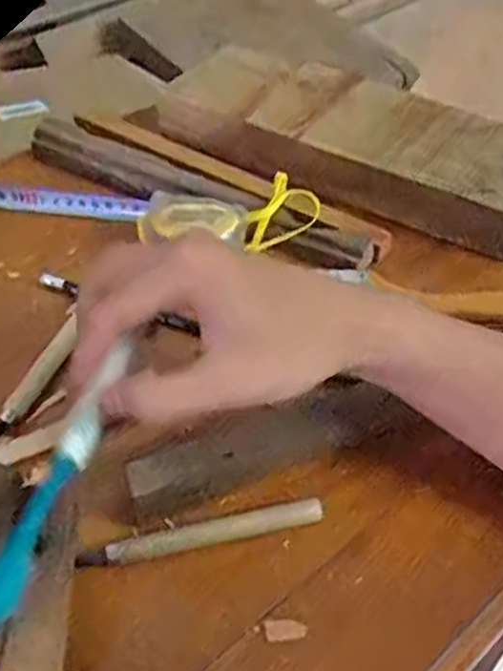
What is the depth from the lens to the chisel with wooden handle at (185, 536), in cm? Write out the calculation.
Edges: (76, 564), (322, 507)
Actual size across the view ≈ 12.2 cm
Size in the image = √((322 − 76)² + (564 − 507)²) = 253 px
Focal length ≈ 720 px
Depth = focal length × actual size / size in the image = 720 × 12.2 / 253 = 34.7 cm
